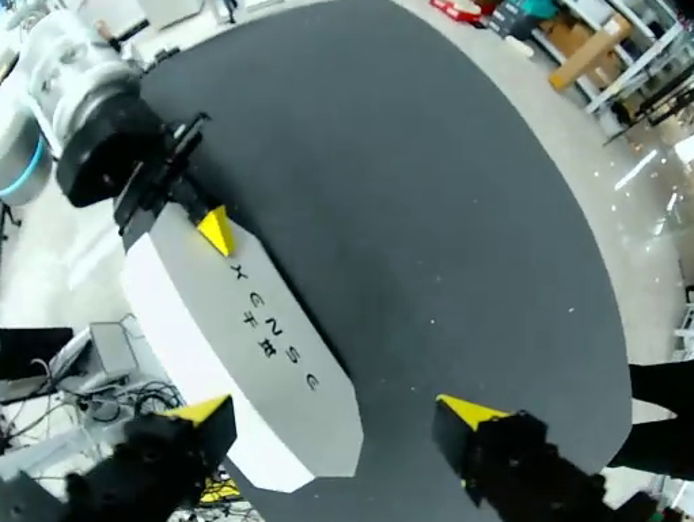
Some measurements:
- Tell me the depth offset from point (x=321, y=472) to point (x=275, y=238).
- approximately 0.199 metres
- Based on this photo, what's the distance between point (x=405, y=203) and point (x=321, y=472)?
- approximately 0.311 metres
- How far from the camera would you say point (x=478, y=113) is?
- approximately 0.396 metres
